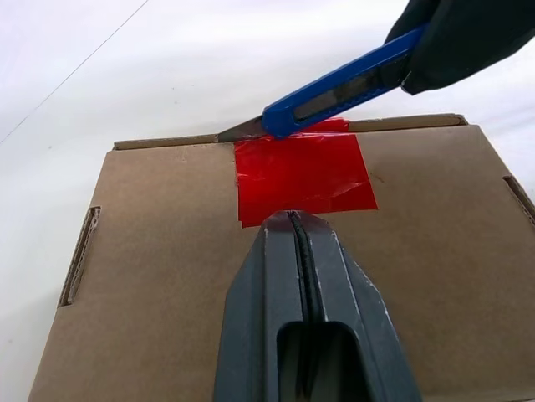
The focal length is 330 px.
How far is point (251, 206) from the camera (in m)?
0.115
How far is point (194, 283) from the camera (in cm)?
9.5
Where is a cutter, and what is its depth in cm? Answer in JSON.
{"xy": [334, 89], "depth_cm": 12.5}
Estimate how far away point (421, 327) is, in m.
0.088
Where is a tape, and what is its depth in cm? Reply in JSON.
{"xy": [303, 176], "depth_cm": 12.4}
